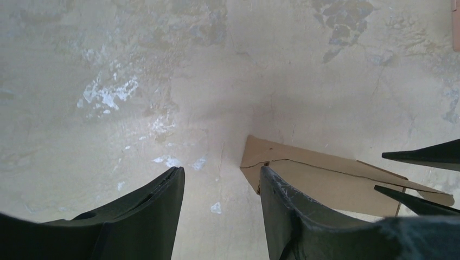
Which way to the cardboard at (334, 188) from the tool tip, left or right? right
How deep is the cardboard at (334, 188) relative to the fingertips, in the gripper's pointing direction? 4.7cm
